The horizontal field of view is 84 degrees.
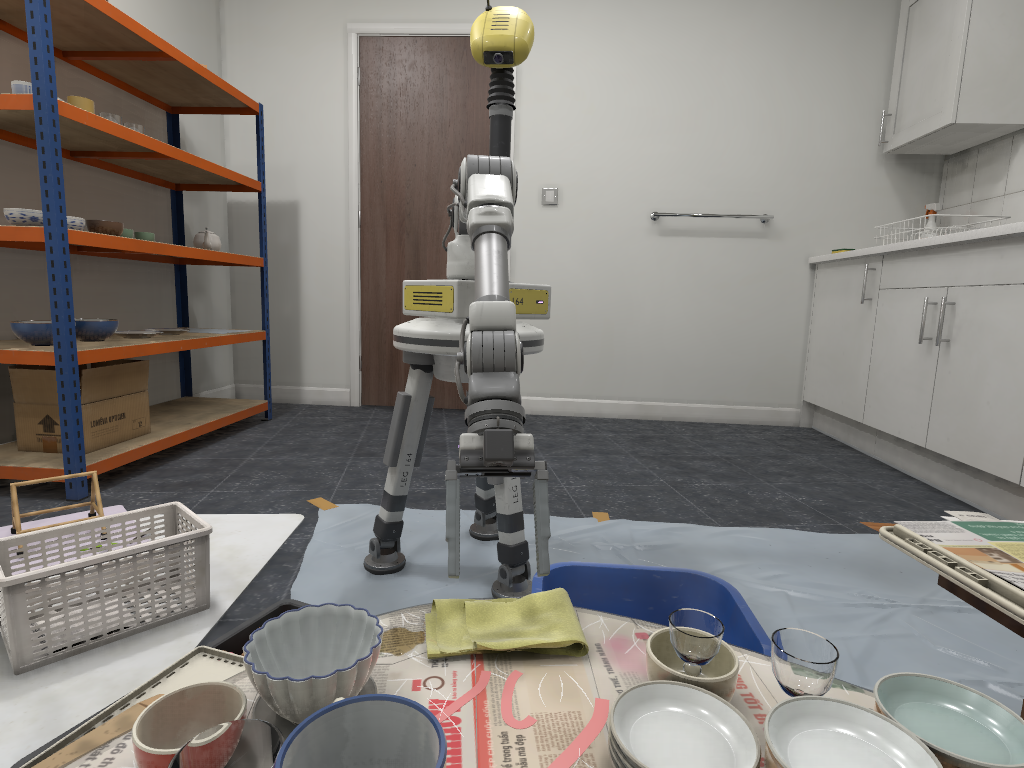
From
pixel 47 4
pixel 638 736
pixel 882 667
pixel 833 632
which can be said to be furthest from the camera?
pixel 47 4

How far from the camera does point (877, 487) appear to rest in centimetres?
210.7

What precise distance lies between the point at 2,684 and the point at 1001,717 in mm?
1290

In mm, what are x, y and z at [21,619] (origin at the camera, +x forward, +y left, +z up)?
(931, 798, -383)

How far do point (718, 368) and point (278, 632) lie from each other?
2.994m

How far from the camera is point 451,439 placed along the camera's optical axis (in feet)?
8.562

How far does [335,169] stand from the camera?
3134mm

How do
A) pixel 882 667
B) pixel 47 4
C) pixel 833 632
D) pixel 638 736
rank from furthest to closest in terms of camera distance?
pixel 47 4 → pixel 833 632 → pixel 882 667 → pixel 638 736

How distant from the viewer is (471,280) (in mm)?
1183

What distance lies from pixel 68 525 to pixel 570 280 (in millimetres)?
2487

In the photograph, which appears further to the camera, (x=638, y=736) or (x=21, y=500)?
(x=21, y=500)

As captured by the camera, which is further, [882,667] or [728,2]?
[728,2]

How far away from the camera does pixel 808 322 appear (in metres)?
3.080

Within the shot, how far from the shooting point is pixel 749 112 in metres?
2.950

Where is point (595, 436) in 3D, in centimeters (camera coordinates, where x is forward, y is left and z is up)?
(276.1, -40.3, -25.3)

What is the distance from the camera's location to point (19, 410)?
6.020 feet

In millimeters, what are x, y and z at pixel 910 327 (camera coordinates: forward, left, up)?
(2208, -1537, 218)

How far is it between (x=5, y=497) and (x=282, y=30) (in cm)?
260.7

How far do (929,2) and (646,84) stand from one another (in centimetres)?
125.8

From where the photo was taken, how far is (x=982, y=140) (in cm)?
261.9

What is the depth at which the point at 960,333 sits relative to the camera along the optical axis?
193.8 centimetres

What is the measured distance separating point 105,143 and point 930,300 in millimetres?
3022

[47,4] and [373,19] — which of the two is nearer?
[47,4]
